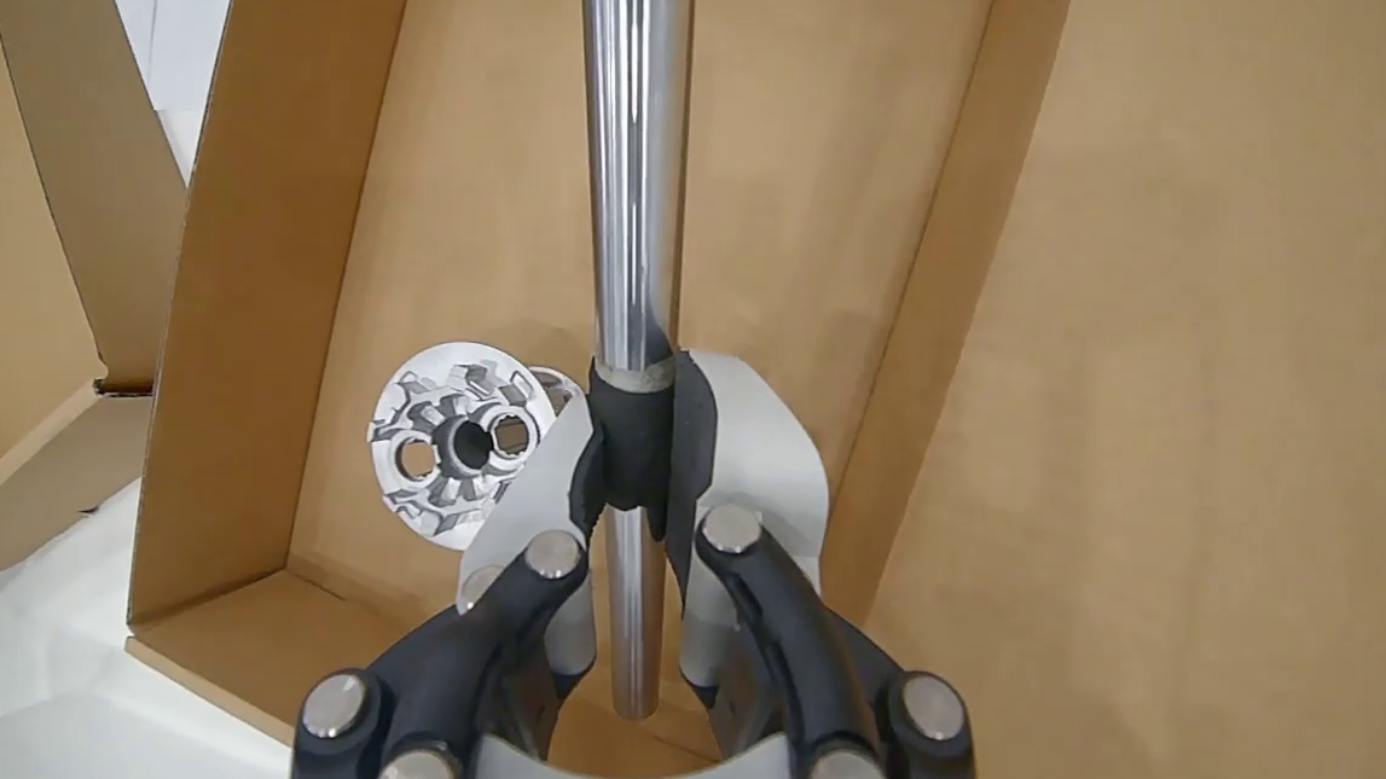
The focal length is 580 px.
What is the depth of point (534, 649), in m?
0.078
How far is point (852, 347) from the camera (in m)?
0.184
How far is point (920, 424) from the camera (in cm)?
13.0
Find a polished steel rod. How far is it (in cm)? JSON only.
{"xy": [636, 35], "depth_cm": 7.7}
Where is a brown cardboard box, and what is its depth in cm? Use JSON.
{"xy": [245, 214], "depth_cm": 17.5}
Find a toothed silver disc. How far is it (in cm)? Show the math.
Pixel: (457, 443)
Opposite edges: (394, 511), (506, 354)
Size in the image = sqrt((506 - 394)^2 + (511 - 354)^2) = 193 px
True size: about 5.3 cm
Distance from the camera = focal length * true size / size in the image = 580 * 5.3 / 193 = 15.9 cm
